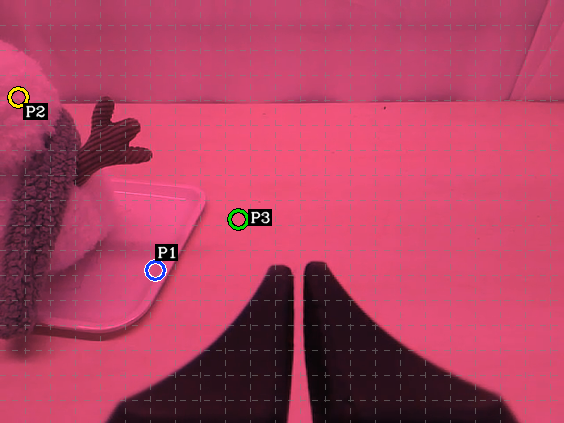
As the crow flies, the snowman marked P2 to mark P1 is 17cm.
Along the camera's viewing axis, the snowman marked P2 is 29cm out.
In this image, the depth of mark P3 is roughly 44cm.
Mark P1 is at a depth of 38cm.
